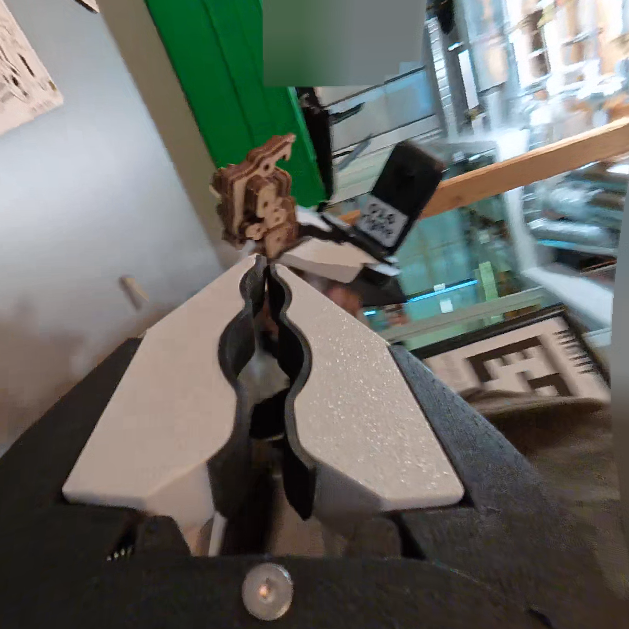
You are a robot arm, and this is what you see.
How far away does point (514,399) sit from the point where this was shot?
0.44 m
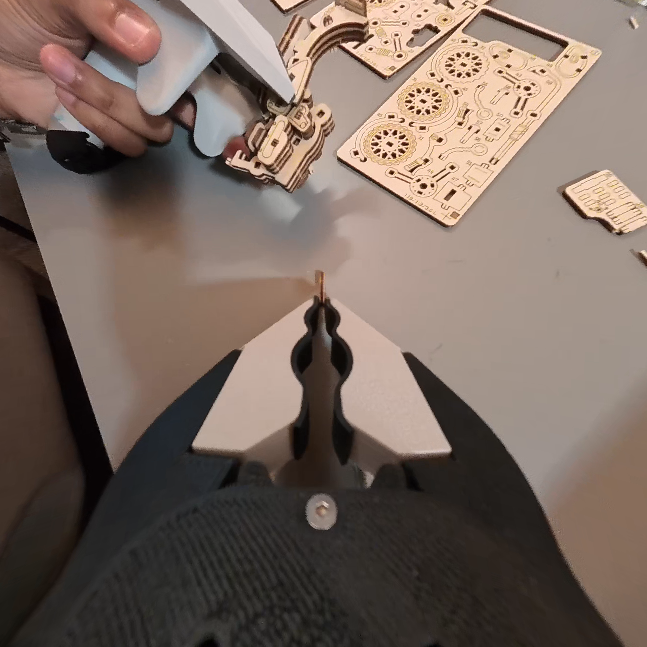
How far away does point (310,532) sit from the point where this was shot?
0.05 m
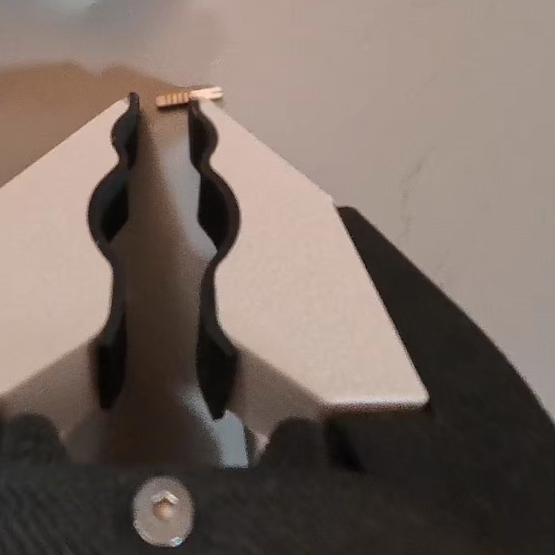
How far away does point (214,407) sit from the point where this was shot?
0.14 m
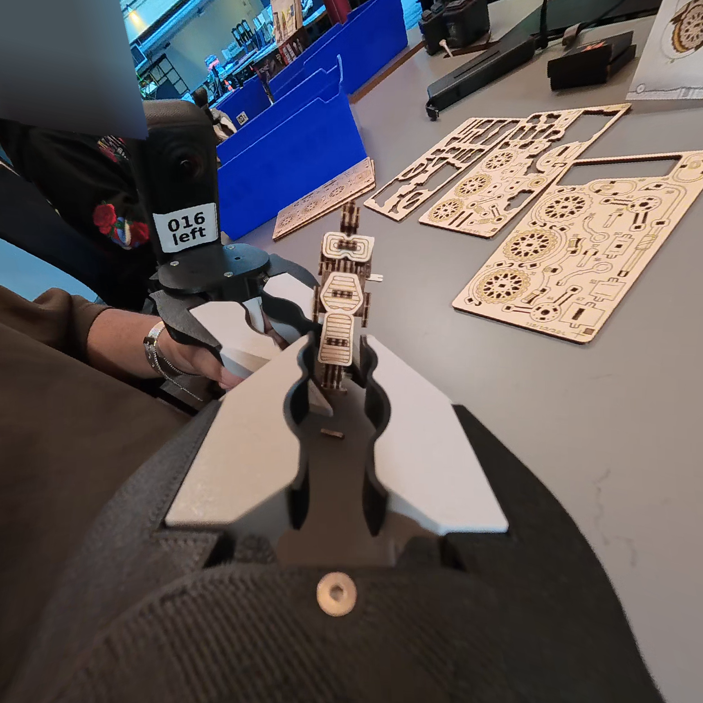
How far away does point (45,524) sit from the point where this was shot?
0.18 m
